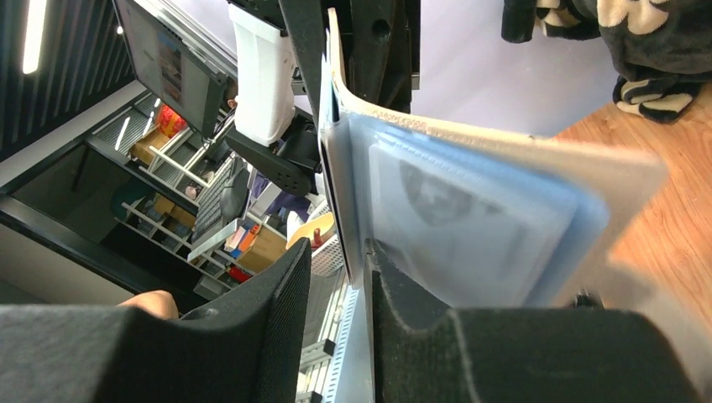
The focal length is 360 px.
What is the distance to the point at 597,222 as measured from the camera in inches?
3.50

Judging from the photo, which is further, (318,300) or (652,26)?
(318,300)

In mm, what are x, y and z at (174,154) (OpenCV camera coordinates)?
(-2042, -509, 4116)

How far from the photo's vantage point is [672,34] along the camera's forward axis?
38.9cm

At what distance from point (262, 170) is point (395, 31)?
331 mm

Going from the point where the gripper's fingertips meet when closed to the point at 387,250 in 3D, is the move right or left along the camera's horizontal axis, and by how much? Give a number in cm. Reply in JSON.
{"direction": "right", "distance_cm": 1.9}

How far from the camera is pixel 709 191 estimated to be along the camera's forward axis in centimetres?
37.9

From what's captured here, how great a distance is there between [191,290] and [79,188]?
1.704 m

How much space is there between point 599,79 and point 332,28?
1.966 ft

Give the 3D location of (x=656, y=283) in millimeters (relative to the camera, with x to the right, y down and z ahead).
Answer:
(310, 86, 365)

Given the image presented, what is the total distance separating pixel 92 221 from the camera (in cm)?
397.7

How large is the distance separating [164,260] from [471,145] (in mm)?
4762

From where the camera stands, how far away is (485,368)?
1.20 inches

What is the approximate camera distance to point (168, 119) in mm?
4055

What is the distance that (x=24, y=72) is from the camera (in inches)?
111.08

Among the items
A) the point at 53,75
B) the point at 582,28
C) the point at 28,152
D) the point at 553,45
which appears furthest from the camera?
the point at 28,152

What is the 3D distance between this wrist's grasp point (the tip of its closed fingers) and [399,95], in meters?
0.099

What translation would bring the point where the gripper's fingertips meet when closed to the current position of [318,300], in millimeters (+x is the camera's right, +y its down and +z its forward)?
(-87, 257, 844)

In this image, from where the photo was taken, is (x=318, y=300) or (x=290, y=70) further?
(x=318, y=300)

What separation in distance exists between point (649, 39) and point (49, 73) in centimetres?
419.0

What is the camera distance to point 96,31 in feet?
11.182

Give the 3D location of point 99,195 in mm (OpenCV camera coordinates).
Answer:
(-2914, -48, 4122)

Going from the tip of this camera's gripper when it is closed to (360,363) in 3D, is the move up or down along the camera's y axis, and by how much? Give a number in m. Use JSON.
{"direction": "down", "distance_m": 0.287}

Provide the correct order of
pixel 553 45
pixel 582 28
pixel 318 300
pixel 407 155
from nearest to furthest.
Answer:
pixel 407 155, pixel 582 28, pixel 553 45, pixel 318 300

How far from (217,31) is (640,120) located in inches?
28.08

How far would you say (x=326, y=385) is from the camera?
707mm

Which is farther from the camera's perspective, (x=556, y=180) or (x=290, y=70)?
(x=290, y=70)
